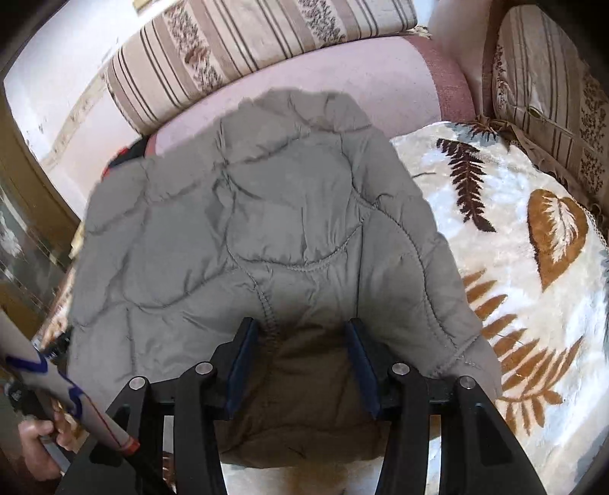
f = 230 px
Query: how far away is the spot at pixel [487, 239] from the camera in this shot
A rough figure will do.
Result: 7 inches
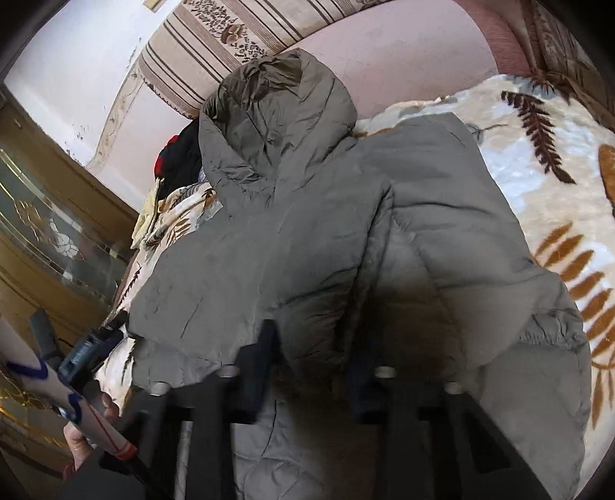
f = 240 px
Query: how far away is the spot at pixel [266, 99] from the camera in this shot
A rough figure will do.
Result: 14 inches
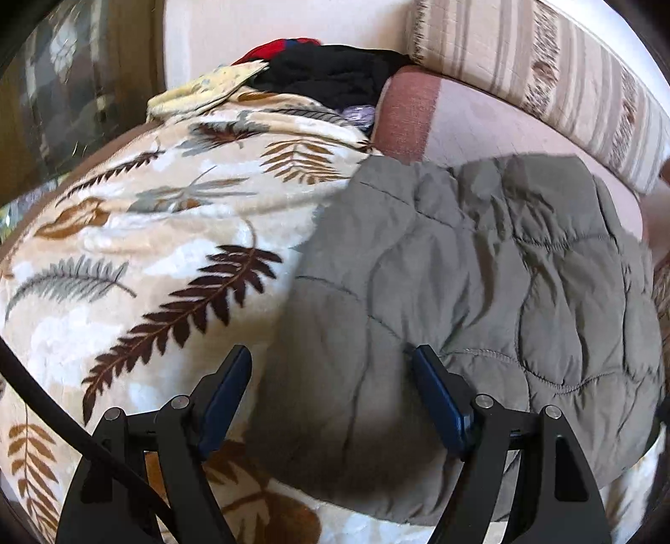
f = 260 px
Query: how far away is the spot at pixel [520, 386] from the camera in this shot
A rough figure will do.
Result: 3 inches
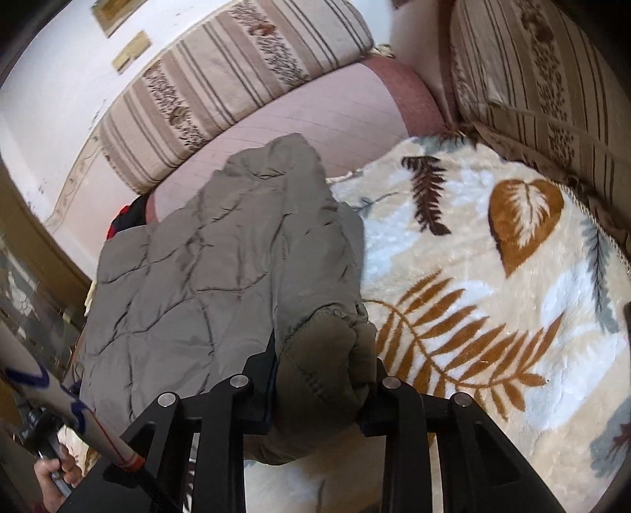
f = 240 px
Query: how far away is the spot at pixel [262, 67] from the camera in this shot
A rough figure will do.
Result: 15 inches
